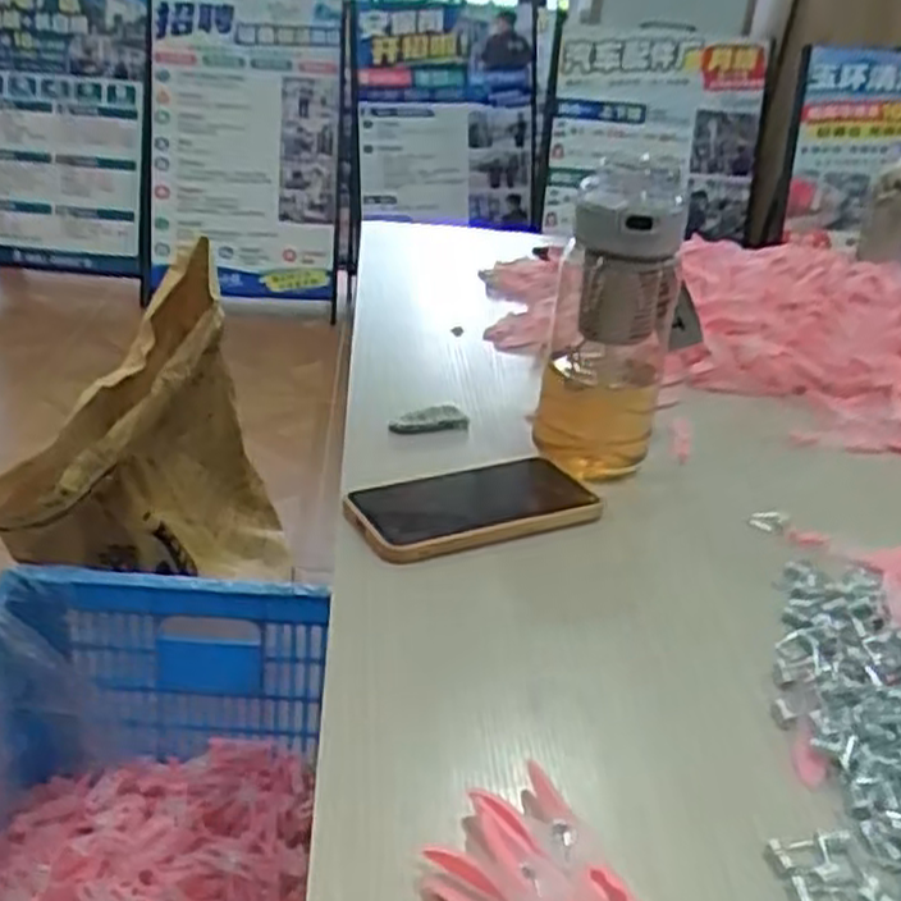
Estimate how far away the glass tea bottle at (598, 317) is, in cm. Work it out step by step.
Opposite edges: (640, 156), (584, 481)
Actual span across the line of sight ≈ 22.1 cm
Span in pixels = √((640 - 584)² + (481 - 156)²) = 330 px
Focal length ≈ 970 px
Depth = focal length · actual span / span in pixels = 970 · 22.1 / 330 = 65.0 cm
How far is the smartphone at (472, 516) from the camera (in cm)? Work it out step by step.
Opposite edges: (359, 533), (589, 488)
Actual span across the line of sight ≈ 15.0 cm
Span in pixels = √((589 - 359)² + (533 - 488)²) = 234 px
Depth = focal length · actual span / span in pixels = 970 · 15.0 / 234 = 62.2 cm
